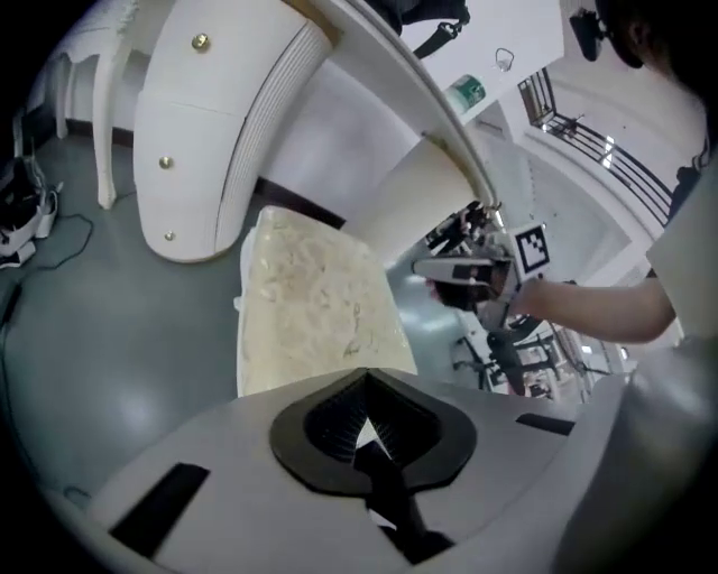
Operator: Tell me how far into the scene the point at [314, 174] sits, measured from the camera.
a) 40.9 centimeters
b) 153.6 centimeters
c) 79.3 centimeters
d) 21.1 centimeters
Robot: c) 79.3 centimeters
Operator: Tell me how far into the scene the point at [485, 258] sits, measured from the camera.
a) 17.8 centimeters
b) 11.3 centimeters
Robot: a) 17.8 centimeters
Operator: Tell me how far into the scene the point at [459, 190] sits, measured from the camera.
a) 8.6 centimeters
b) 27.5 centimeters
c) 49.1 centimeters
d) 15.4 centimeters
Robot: c) 49.1 centimeters
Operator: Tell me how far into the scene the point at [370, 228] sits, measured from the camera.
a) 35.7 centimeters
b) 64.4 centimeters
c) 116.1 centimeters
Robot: b) 64.4 centimeters
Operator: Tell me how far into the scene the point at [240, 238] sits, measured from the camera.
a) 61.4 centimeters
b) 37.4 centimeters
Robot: a) 61.4 centimeters
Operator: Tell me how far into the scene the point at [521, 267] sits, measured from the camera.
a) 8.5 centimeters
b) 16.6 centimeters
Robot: b) 16.6 centimeters
